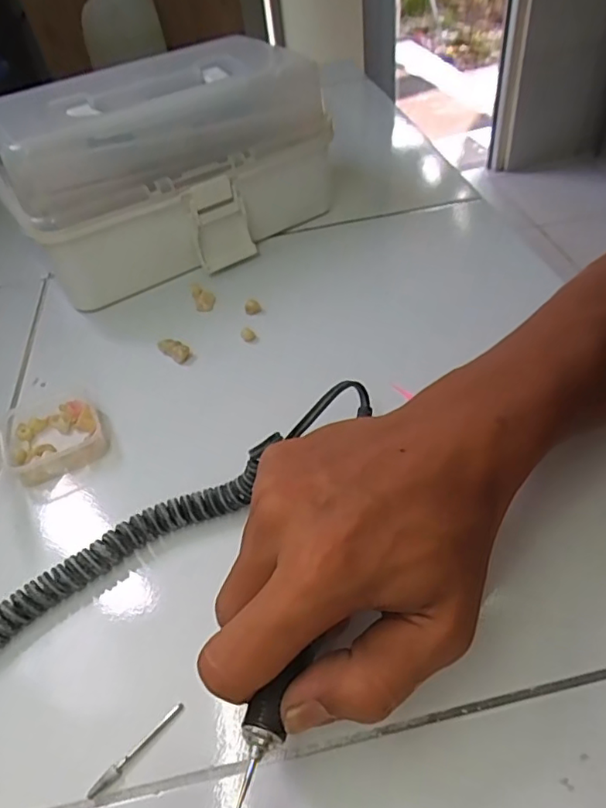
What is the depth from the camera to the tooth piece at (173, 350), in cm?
40.0
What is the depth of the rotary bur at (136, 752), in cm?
22.4
